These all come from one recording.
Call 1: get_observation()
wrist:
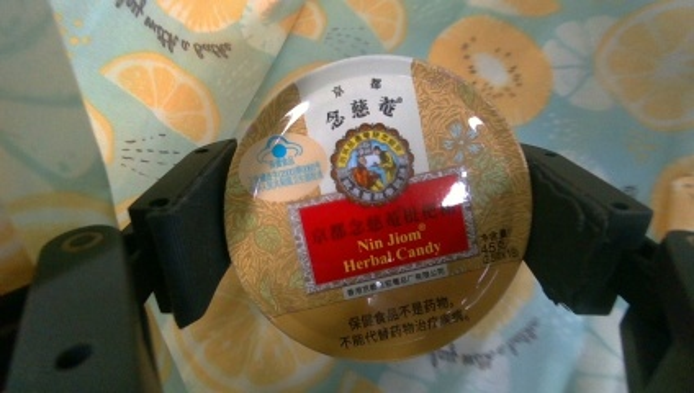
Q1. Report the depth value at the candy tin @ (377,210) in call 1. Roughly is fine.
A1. 8 cm

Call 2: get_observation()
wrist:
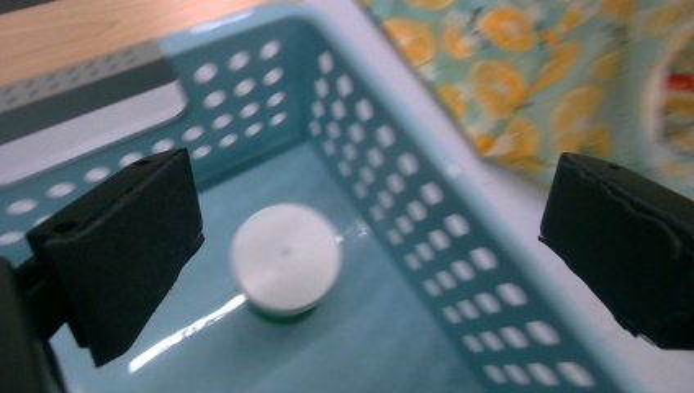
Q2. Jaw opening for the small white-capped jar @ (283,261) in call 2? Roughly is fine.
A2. 4 cm

